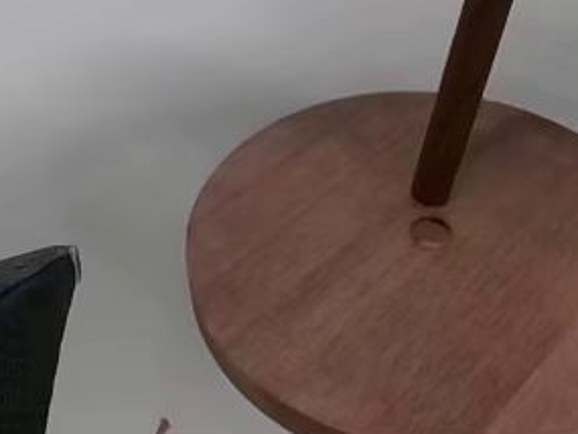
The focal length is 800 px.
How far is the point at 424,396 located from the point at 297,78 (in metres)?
0.15

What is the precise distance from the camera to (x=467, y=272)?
222mm

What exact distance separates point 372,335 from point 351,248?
0.03 m

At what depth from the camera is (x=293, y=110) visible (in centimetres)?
29.5

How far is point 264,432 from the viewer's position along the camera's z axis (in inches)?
7.84

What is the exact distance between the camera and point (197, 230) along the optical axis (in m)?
0.23

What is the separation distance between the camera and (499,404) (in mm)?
193

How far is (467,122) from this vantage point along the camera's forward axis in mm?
218

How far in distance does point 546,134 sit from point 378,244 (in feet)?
0.25

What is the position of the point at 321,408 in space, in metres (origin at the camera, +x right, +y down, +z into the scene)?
(0.008, 0.046, 0.192)

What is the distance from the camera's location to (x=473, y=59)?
200mm

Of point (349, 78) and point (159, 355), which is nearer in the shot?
point (159, 355)

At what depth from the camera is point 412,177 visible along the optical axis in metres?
0.25

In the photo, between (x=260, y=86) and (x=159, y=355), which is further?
(x=260, y=86)

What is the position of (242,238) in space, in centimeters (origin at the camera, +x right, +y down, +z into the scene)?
(-1.4, 0.6, 23.3)

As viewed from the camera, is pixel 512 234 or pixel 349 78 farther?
pixel 349 78

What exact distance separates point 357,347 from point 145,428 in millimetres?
57

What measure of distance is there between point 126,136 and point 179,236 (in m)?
0.06

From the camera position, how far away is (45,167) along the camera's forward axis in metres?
0.27

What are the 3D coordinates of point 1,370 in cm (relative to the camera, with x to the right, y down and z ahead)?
(-2.8, 1.5, 7.7)

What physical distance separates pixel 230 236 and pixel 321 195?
32mm
